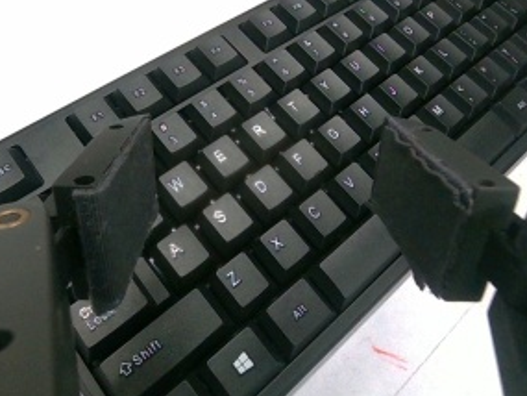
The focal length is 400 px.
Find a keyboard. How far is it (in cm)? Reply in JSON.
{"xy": [465, 47], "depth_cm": 19.0}
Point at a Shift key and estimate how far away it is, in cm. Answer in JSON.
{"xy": [158, 352], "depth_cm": 11.8}
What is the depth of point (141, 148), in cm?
9.9
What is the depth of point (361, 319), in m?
0.135
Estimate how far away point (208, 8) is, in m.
0.208
